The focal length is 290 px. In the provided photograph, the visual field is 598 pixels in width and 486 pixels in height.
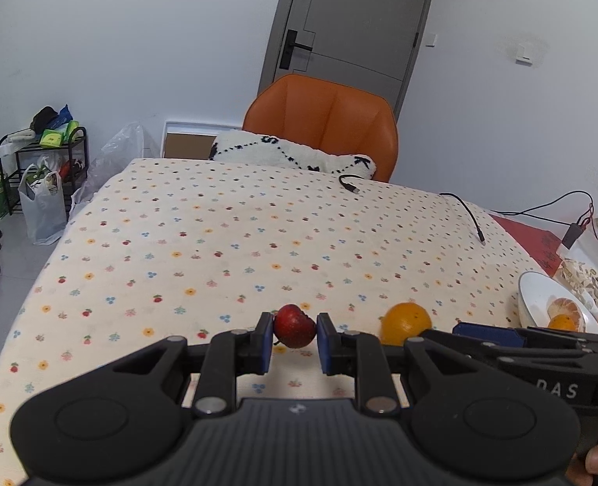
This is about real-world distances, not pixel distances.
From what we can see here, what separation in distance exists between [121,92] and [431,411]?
1.79m

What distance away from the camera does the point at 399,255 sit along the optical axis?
32.3 cm

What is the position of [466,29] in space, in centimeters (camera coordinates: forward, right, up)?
(102.0, 87.0, 112.0)

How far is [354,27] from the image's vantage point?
1304mm

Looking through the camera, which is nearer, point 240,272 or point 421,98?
point 240,272

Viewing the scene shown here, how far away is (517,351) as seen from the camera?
11.0cm

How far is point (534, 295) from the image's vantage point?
28.7cm

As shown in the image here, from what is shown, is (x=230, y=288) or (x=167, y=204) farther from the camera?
(x=167, y=204)

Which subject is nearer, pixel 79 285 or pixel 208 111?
pixel 79 285

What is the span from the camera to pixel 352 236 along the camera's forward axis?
0.33 m

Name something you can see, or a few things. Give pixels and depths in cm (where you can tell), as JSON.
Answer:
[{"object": "clear snack bag", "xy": [581, 271]}, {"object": "orange chair", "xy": [323, 118], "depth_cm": 87.6}, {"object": "shelf rack", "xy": [42, 165]}, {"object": "flowered tablecloth", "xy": [221, 243], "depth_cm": 26.8}, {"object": "white pillow", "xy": [292, 153], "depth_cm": 80.2}, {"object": "bowl", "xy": [534, 290], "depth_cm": 28.8}]

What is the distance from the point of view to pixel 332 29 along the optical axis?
1.30m

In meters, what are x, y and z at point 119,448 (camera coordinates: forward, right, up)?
(0.038, -0.035, -0.040)

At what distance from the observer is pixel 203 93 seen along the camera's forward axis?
54.55 inches

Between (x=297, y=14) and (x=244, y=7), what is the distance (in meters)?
0.28

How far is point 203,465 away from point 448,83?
168.2cm

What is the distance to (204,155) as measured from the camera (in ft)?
4.83

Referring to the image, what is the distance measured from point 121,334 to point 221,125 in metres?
1.56
